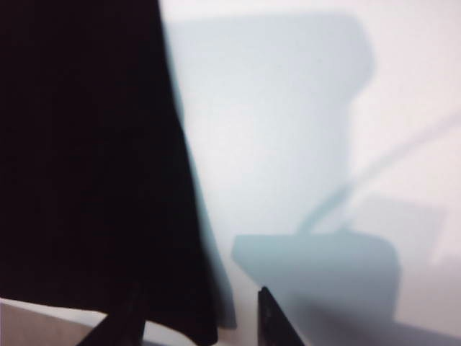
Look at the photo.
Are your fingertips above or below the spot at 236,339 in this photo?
above

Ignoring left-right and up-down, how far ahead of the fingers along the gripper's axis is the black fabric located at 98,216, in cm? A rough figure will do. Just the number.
6

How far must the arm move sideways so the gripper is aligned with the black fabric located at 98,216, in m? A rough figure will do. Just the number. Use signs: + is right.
-0.06

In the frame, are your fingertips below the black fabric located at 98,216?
yes

